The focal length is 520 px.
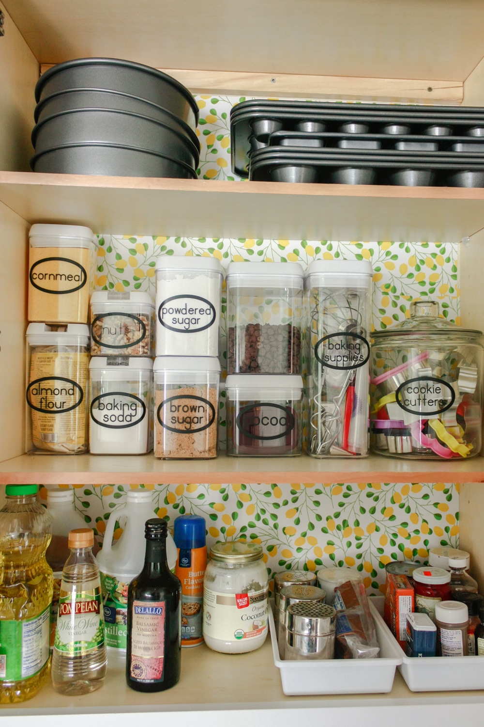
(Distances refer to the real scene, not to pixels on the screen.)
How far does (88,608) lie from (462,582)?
758mm

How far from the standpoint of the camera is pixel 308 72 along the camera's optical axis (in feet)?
4.01

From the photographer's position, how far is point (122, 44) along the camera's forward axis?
3.67 ft

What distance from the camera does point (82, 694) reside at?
903 mm

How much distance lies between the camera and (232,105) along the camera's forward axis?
4.12 ft

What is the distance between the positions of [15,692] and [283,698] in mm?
459

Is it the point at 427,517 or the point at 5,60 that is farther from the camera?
the point at 427,517

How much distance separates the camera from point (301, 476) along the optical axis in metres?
0.87

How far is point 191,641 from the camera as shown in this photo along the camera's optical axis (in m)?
1.06

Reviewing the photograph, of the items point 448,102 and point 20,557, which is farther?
point 448,102

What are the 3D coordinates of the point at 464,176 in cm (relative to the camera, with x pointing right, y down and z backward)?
(41, -35, -96)

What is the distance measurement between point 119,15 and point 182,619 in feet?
3.98

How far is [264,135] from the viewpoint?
0.98 metres

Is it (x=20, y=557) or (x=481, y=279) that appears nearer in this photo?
(x=20, y=557)

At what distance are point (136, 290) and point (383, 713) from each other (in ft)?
3.19

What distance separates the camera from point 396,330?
1065 mm

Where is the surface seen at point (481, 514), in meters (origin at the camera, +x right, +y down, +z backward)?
(0.52, 0.33, -1.12)

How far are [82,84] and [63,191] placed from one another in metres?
0.19

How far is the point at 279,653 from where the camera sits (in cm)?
98

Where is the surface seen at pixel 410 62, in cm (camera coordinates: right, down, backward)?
(38, -68, -117)

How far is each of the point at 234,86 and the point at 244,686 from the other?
127 centimetres
